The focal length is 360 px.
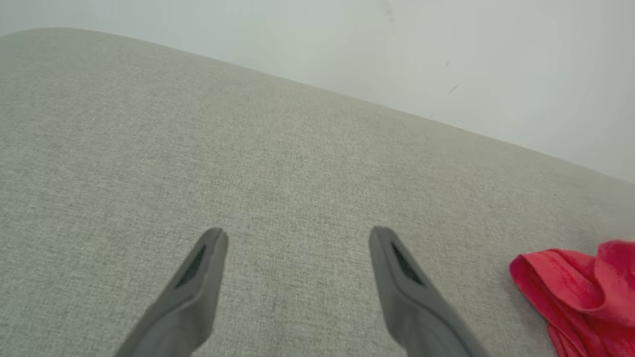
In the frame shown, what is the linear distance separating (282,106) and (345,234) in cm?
16.6

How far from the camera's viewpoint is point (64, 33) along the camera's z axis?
369 millimetres

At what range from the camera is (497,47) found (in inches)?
24.39

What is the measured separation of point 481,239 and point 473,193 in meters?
0.056

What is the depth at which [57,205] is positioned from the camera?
0.572 ft

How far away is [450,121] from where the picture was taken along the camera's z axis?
2.295ft

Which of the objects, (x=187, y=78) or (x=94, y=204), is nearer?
(x=94, y=204)

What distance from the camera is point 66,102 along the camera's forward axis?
246mm

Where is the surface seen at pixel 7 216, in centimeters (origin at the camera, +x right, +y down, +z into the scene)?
(-15.3, 1.9, 16.2)

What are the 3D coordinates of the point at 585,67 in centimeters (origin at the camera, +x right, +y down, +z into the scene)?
(46.1, -19.2, 64.7)

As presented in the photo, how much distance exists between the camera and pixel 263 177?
0.774 feet

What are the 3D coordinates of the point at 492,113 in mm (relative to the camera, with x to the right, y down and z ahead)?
(322, -122, 692)

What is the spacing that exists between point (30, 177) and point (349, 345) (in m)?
0.190

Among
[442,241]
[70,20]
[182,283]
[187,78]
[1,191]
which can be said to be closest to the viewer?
[182,283]

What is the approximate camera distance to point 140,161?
215mm

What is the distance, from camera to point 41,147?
202 millimetres

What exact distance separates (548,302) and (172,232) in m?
0.215

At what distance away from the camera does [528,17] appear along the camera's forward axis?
1.946 ft

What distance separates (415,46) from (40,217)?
0.589 m

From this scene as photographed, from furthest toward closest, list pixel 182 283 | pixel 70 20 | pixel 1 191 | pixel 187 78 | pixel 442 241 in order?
pixel 70 20 > pixel 187 78 > pixel 442 241 > pixel 1 191 > pixel 182 283

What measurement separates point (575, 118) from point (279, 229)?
0.725 meters

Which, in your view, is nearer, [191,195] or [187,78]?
[191,195]

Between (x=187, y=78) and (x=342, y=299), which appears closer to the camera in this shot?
(x=342, y=299)
